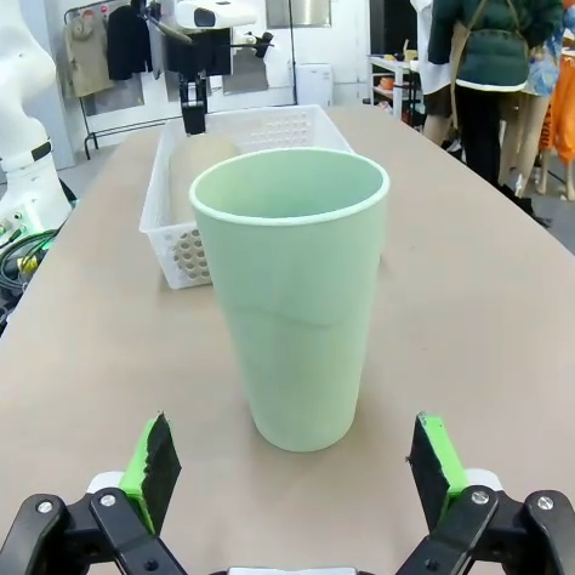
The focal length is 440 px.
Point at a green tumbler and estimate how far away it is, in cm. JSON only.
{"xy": [291, 307], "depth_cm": 18.3}
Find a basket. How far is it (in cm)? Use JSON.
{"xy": [176, 231], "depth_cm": 35.0}
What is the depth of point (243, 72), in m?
3.551
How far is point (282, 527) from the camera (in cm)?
21.9
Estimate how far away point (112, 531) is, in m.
0.078
